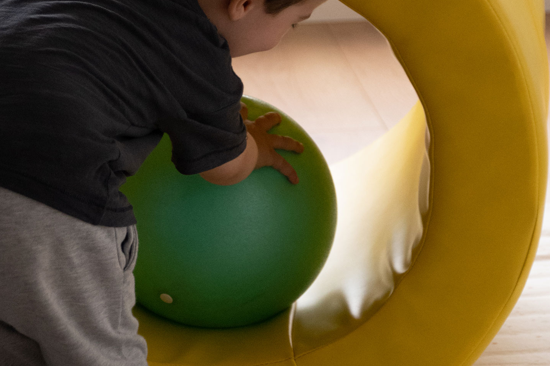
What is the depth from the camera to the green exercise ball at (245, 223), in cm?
208.6
